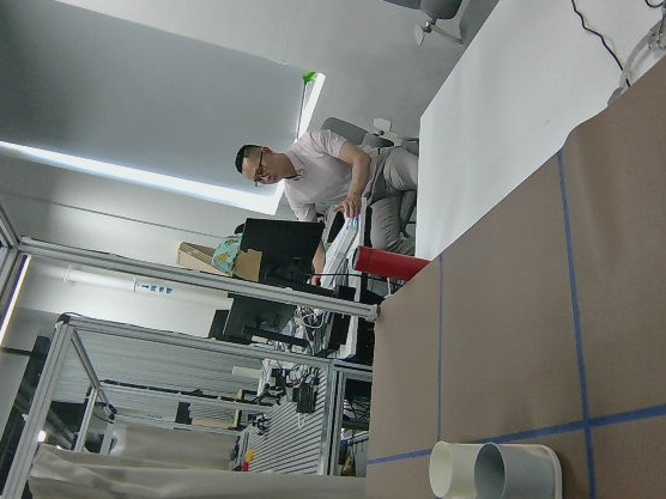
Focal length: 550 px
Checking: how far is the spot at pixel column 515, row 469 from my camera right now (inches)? approximately 25.8 in
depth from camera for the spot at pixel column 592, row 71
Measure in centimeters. approximately 96.0 cm
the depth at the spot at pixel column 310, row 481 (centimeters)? approximately 176.2 cm
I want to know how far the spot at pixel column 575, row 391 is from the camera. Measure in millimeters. approximately 685 mm
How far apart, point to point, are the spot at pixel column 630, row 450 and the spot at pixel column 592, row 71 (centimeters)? approximately 66.5 cm
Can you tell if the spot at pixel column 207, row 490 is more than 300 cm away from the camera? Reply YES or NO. NO
